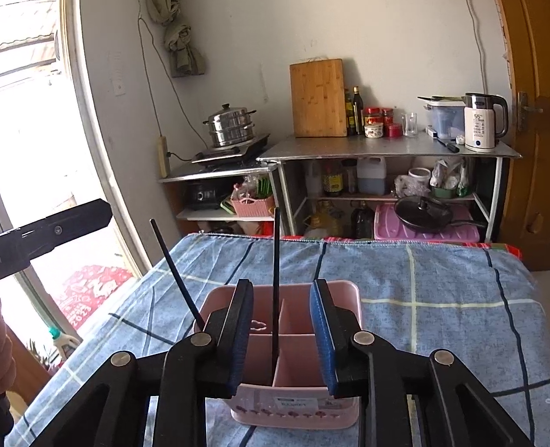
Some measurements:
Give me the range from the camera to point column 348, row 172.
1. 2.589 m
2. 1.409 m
2

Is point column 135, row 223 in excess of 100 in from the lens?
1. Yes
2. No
2

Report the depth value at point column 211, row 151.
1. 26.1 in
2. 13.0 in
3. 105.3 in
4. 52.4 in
4

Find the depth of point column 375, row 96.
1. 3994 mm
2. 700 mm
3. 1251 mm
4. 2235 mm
3

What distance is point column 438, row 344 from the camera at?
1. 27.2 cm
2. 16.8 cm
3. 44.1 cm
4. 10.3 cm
1

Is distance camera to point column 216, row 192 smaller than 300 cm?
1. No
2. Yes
2

